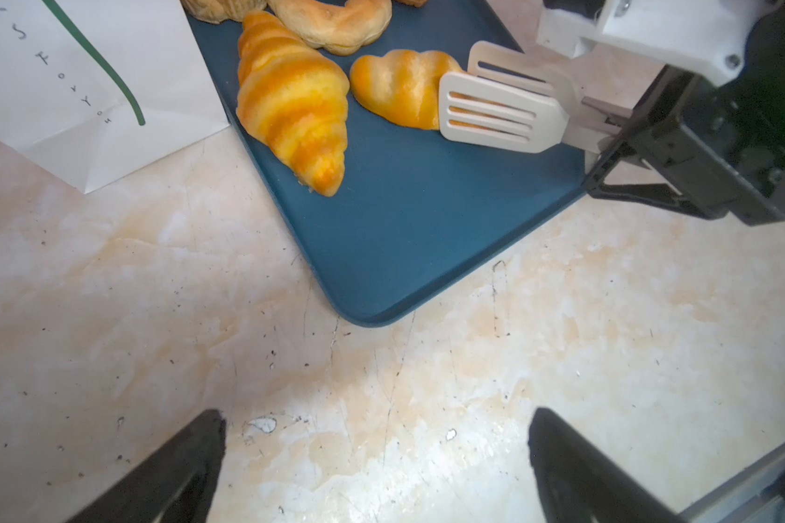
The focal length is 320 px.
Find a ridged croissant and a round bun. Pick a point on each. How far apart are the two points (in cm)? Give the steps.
Ridged croissant: at (293, 84), depth ~ 20.9 cm
Round bun: at (337, 27), depth ~ 25.1 cm
Gap across the image ~ 6.7 cm
Depth gap = 25.1 - 20.9 = 4.2 cm
Distance = sqrt(gap across the image**2 + depth gap**2) = sqrt(6.7**2 + 4.2**2) = 7.9 cm
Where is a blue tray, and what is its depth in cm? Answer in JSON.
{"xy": [433, 202], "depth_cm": 25.8}
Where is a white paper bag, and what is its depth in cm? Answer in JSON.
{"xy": [66, 60], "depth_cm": 15.1}
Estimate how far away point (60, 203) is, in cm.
21.7
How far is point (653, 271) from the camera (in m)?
0.281
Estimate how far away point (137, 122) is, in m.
0.200
